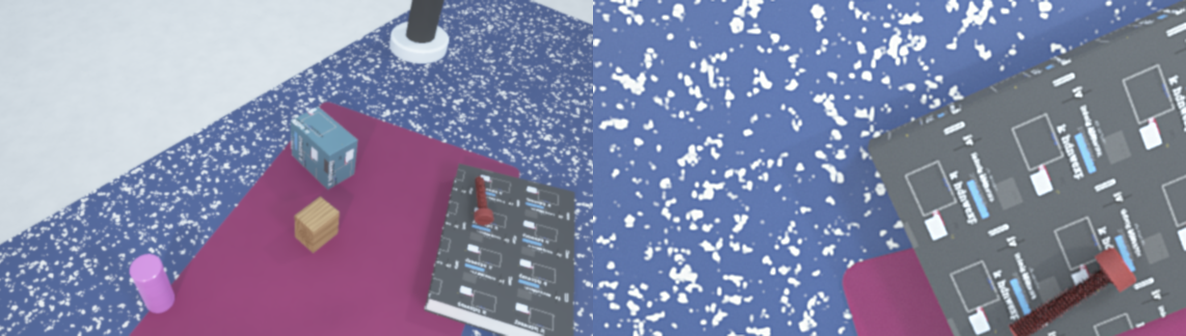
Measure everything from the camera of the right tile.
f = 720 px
- Give me the depth of the point at (1151, 108). I need it in millimeters. Reply in plain English.
- 314 millimeters or so.
- What's the range from the camera to the point at (1145, 298) in millimeters? Reply in plain English.
- The depth is 333 millimeters.
- Compute the depth of the book seen at (1127, 169) in camera coordinates. I need it in millimeters. Reply in plain English.
- Approximately 320 millimeters.
- distance from camera to the point at (905, 182) in millimeters? Reply in plain English.
- Roughly 322 millimeters from the viewpoint.
- Give me the range from the camera to the bolt seen at (1076, 294). I need it in millimeters. Reply in plain English.
- 319 millimeters from the camera.
- How far back from the lens is the point at (710, 103) in millimeters? Reply in plain English.
- About 343 millimeters from the camera.
